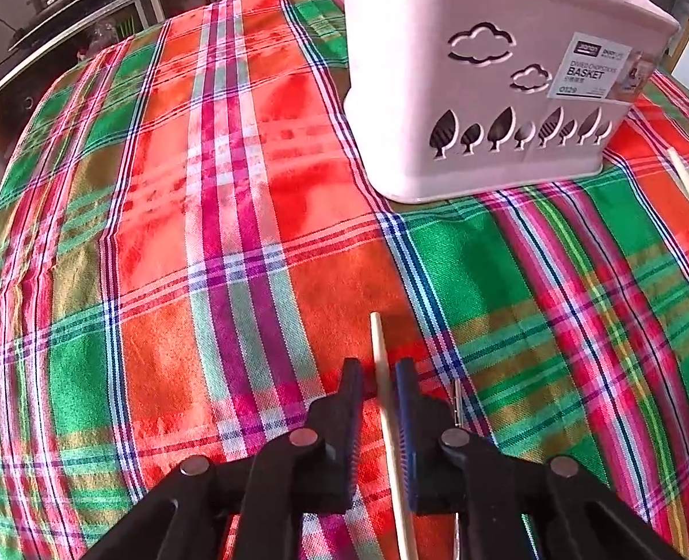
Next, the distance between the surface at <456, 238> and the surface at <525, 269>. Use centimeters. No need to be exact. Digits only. 3
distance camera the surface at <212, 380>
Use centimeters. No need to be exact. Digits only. 13
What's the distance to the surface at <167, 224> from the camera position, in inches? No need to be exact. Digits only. 6
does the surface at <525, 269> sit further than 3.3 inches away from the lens yes
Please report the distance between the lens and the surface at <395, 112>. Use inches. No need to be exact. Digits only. 5
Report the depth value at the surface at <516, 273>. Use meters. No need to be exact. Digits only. 0.14
